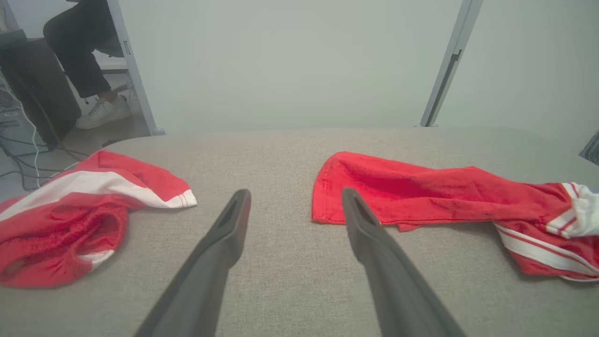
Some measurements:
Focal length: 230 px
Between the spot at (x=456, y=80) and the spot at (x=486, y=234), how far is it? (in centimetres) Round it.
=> 75 centimetres
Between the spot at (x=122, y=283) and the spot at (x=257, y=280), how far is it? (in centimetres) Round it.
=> 13 centimetres
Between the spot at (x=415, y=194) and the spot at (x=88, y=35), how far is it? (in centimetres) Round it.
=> 173 centimetres
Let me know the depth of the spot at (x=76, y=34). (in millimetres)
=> Its depth is about 1101 millimetres.
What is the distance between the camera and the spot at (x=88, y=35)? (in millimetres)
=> The camera is 1154 millimetres from the spot at (x=88, y=35).
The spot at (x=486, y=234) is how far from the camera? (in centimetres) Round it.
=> Close to 28 centimetres.
